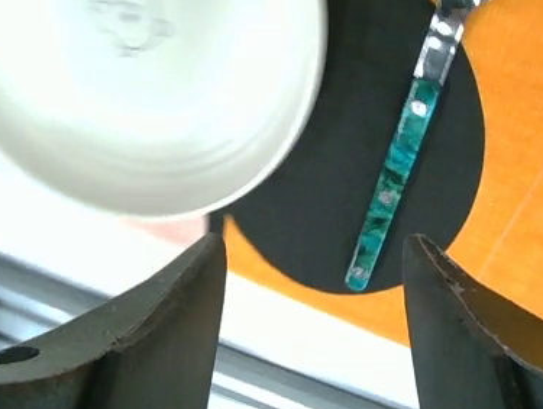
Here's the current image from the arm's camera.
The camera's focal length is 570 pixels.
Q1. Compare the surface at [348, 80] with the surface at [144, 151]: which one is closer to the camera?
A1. The surface at [348, 80].

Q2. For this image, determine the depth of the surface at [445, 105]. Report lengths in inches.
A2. Around 9.2 inches.

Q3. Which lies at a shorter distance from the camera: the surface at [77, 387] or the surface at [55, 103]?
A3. The surface at [77, 387].

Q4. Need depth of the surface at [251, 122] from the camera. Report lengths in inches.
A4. Around 10.2 inches.

